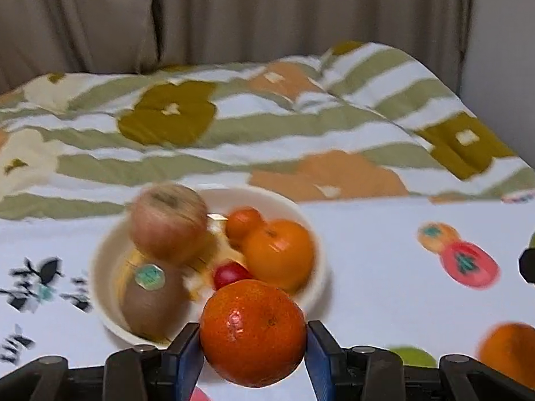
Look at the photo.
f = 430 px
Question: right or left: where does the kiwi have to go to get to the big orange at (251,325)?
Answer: right

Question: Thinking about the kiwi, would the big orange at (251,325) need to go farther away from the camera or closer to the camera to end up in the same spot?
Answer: farther

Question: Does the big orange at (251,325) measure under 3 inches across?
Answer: yep

